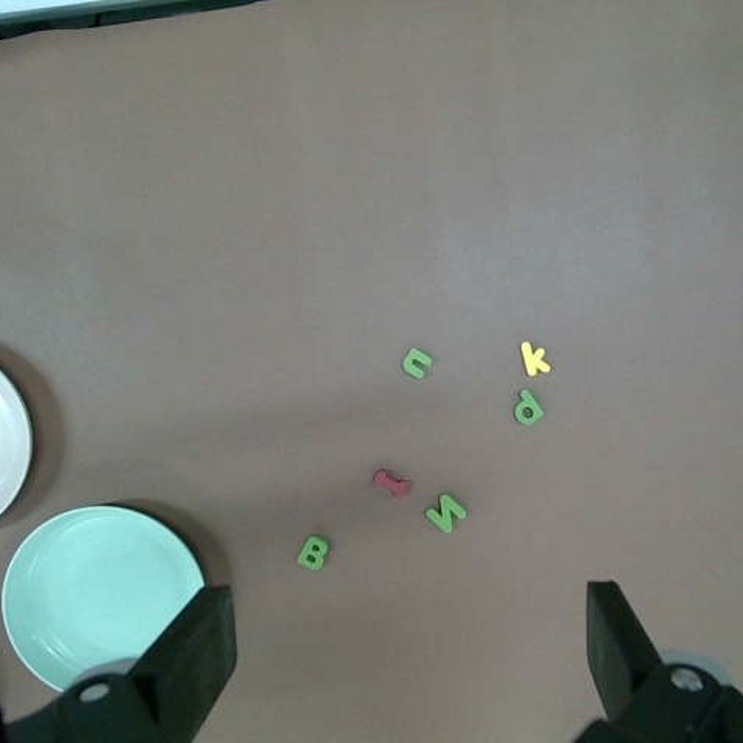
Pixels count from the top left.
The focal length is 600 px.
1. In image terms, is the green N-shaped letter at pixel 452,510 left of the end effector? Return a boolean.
False
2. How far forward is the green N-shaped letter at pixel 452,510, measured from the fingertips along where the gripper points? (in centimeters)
Approximately 42.1cm
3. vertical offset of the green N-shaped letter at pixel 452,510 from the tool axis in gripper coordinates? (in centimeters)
12.5cm down
